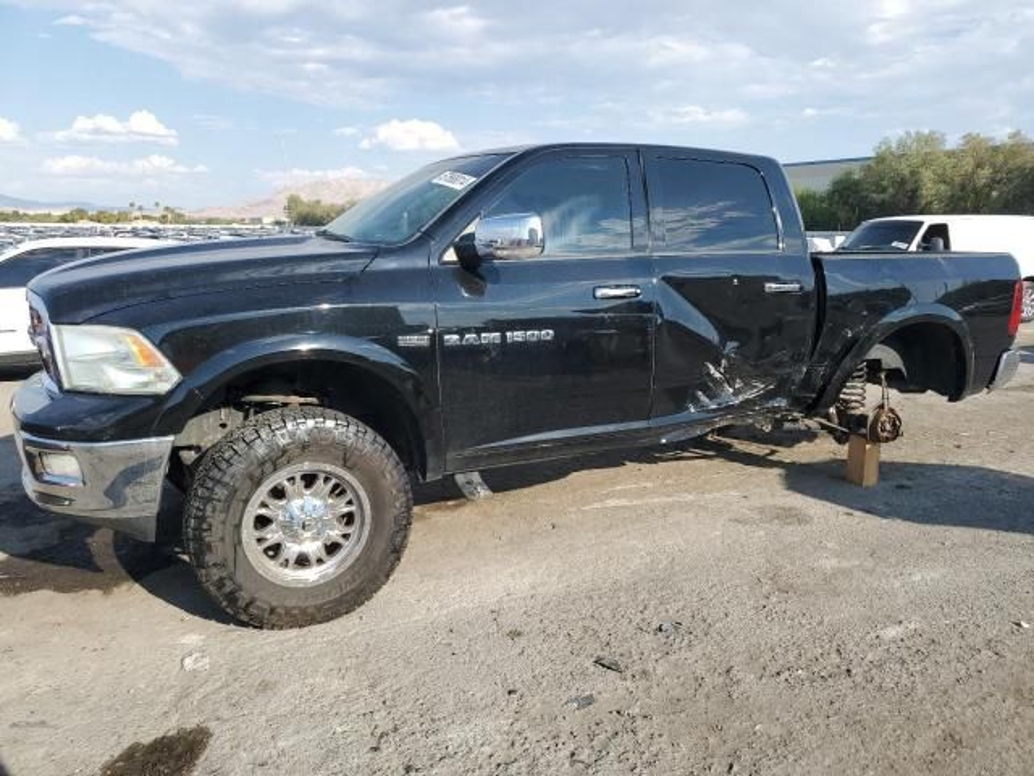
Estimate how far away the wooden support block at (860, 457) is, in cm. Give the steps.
Edge pixels: (864, 437), (861, 486)
Real size ≈ 31.5 cm
Apparent size = √((864 − 861)² + (486 − 437)²) = 49 px
Focal length ≈ 770 px
Depth = focal length × real size ÷ apparent size = 770 × 31.5 ÷ 49 = 495.0 cm
